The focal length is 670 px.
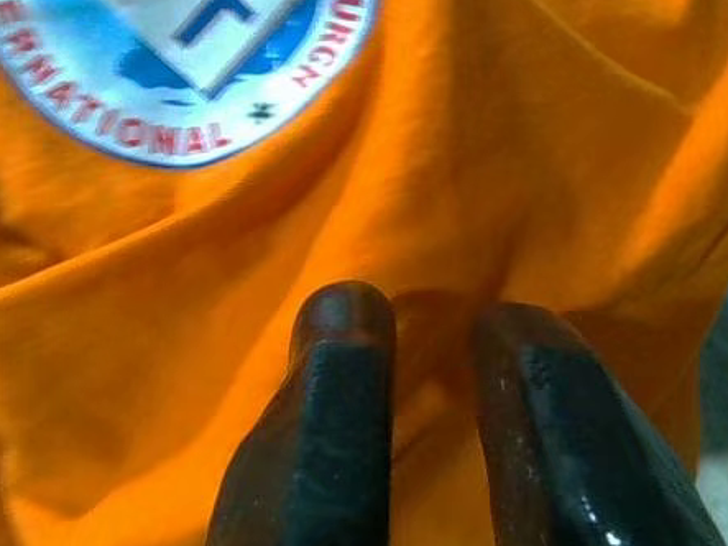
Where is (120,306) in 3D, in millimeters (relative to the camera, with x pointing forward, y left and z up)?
(124, 45, -6)

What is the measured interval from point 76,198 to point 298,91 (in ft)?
0.15

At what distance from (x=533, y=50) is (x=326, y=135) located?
41 mm

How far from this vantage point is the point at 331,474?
60 mm

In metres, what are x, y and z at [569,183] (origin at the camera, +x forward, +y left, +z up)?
(0.125, -0.039, 0.017)

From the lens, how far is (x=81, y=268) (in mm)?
122

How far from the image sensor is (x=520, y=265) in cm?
12.1

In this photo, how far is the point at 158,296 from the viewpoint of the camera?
12.5 centimetres

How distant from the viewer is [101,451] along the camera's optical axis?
130 millimetres

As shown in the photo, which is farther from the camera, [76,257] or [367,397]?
[76,257]

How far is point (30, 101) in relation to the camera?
132 millimetres

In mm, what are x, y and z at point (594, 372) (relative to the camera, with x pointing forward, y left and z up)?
(70, -24, -11)

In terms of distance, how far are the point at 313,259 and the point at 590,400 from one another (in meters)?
0.06

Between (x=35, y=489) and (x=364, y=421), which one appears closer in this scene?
(x=364, y=421)

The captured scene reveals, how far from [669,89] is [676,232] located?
33 mm

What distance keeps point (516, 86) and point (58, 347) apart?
96mm

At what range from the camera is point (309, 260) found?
0.12 m

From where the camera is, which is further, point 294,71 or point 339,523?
point 294,71

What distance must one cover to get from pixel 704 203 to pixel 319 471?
109 mm

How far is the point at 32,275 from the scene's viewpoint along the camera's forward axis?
12.3 centimetres

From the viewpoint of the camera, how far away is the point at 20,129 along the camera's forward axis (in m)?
0.13
